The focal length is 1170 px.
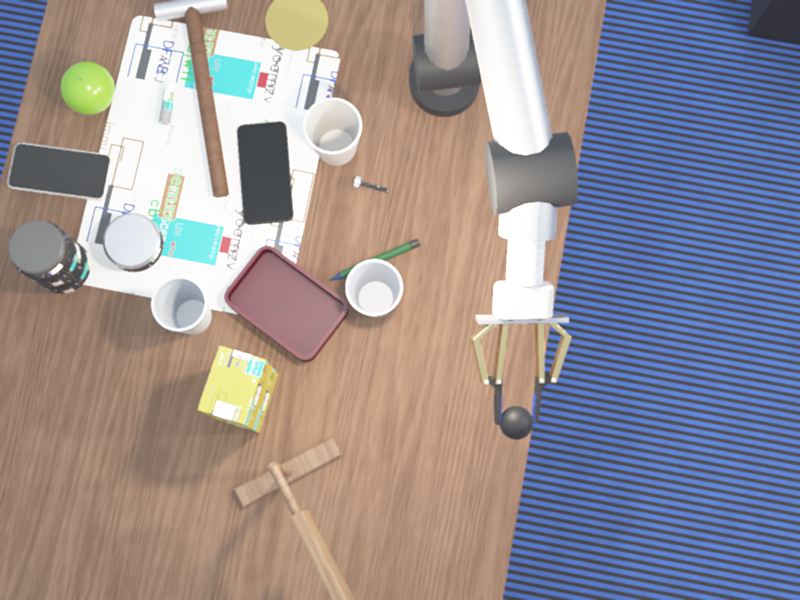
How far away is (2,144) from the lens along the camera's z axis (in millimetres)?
2671

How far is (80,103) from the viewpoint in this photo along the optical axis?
1.74 m

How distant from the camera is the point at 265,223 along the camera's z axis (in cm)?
176.2

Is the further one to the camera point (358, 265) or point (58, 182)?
point (58, 182)

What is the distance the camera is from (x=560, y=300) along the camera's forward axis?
2.60m

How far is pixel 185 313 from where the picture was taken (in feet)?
5.71

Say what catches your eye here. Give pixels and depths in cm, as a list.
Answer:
- cup (333, 130): 179.0 cm
- coaster (296, 23): 182.1 cm

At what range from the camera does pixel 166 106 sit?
1783mm

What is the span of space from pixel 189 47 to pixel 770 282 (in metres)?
1.43

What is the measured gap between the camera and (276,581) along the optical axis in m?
1.68

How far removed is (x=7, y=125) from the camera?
2.68m

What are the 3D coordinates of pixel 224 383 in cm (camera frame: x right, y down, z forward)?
(-23.3, 11.1, 156.0)

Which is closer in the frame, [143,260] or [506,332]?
[506,332]

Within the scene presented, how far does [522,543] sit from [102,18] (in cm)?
137.8

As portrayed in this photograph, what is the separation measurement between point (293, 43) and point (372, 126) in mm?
180

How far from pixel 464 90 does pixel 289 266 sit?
0.37 m

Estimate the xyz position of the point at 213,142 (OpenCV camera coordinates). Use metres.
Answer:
(-0.280, -0.237, 1.765)

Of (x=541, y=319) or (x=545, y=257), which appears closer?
(x=541, y=319)
